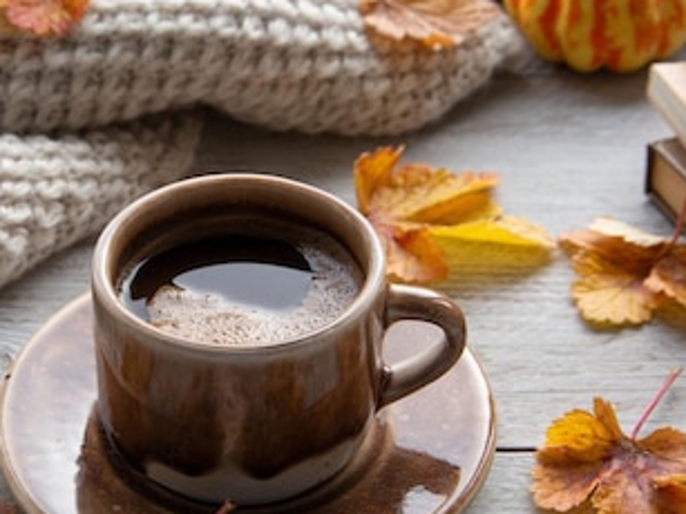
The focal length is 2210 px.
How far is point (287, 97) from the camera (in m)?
0.834
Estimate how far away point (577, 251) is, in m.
0.808
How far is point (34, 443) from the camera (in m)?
0.688
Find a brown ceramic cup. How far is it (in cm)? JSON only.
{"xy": [249, 336], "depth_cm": 65.8}
